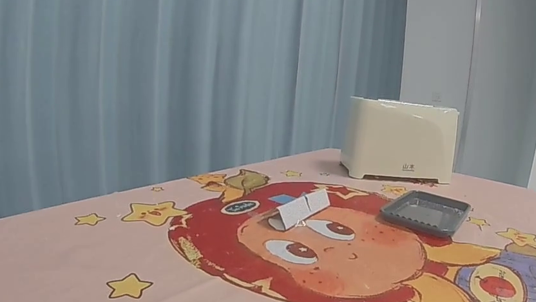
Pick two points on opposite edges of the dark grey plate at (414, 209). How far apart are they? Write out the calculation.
Actual size: about 11.1 cm
Endpoints: (388, 203), (463, 222)
Size in pixels = sqrt((463 - 388)^2 + (222 - 203)^2) = 77 px
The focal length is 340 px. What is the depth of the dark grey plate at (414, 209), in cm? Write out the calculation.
Depth = focal length * actual size / size in pixels = 340 * 11.1 / 77 = 49.0 cm
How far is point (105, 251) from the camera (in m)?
0.300
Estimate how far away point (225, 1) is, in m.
1.166
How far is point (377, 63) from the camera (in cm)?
235.4
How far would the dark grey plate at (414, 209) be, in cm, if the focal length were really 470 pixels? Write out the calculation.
Depth = focal length * actual size / size in pixels = 470 * 11.1 / 77 = 67.8 cm
